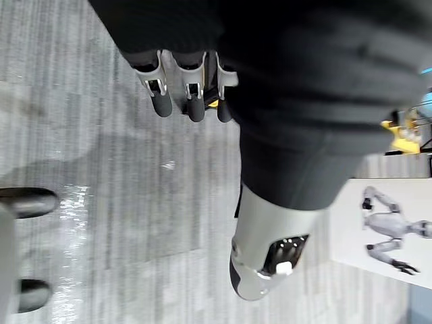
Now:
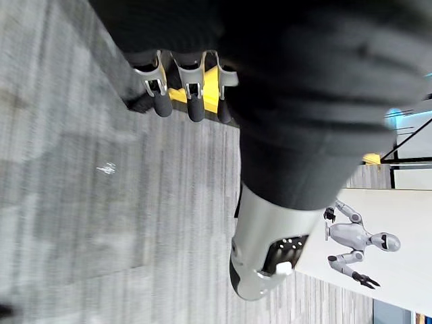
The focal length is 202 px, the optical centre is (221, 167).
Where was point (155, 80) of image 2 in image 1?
on the gripper
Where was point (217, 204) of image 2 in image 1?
hidden
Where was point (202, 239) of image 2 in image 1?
hidden
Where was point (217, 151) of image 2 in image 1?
hidden
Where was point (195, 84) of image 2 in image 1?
on the gripper
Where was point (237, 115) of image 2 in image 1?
on the gripper
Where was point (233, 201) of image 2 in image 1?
hidden
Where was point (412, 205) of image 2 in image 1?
out of view
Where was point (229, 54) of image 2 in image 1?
on the gripper
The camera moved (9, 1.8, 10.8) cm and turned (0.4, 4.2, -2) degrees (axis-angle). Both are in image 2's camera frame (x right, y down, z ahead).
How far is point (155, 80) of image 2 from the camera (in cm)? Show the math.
Same point in image 1: it moves with the camera, so can't triangulate
Depth by eye ≈ 13.8 cm
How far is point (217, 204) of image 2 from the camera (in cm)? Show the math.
Same point in image 1: hidden, so can't triangulate
Depth by eye ≈ 75.8 cm
